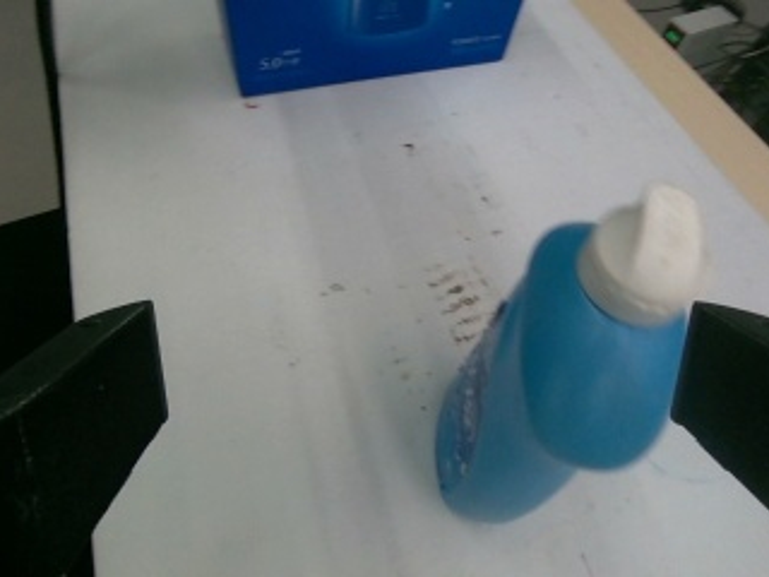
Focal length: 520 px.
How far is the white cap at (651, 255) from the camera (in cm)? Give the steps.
Real size ≈ 3.7 cm
Endpoints: (600, 307), (697, 210)
Size in pixels = √((697 - 600)² + (307 - 210)²) = 137 px
Distance from the camera = focal length · real size / size in pixels = 520 · 3.7 / 137 = 14.0 cm
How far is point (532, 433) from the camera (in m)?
0.168
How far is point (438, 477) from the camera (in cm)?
28.8
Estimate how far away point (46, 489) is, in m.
0.064
